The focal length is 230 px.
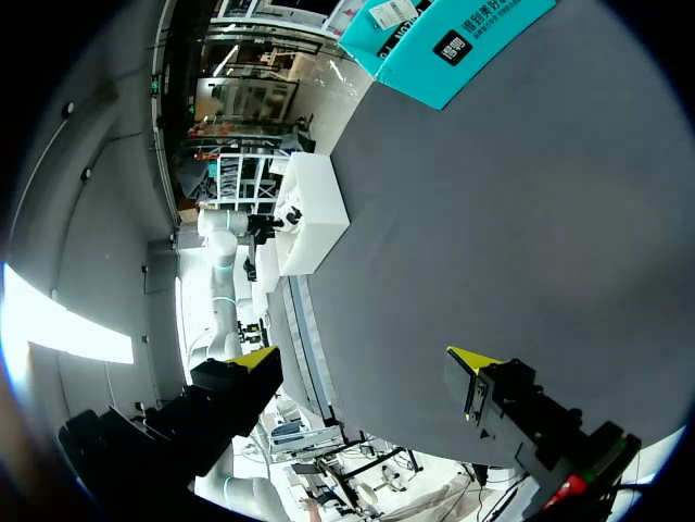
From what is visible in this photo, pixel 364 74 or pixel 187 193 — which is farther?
pixel 187 193

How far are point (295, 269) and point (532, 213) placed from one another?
77.6cm

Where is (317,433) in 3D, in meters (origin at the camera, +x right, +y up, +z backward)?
(-0.448, -1.603, -1.752)

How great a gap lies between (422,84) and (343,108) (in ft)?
8.27

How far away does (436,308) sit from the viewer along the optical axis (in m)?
0.41

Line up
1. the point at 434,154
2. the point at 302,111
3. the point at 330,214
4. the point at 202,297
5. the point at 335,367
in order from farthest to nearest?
the point at 202,297 > the point at 302,111 > the point at 335,367 > the point at 330,214 > the point at 434,154

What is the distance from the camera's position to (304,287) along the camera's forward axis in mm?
1070

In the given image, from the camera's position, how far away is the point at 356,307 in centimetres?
66.3

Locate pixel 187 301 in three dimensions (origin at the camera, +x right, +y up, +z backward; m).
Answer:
(-3.709, -0.719, -3.701)

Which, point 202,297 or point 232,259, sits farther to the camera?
point 202,297

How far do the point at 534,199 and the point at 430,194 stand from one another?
0.658ft

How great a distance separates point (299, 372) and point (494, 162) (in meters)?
1.59

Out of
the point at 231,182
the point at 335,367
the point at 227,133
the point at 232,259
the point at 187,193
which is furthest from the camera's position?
the point at 231,182

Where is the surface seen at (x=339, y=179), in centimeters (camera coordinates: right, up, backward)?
(-8.0, 28.3, -69.8)

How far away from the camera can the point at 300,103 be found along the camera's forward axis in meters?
3.62

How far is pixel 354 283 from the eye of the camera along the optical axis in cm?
66.2

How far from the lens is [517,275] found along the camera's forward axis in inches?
10.74

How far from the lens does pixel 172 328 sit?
125.83 inches

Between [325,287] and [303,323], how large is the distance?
0.52 meters

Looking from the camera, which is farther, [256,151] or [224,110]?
[224,110]

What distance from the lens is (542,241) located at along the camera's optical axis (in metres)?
0.23

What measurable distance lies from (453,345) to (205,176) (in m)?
3.95

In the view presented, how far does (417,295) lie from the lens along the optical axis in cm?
45.1
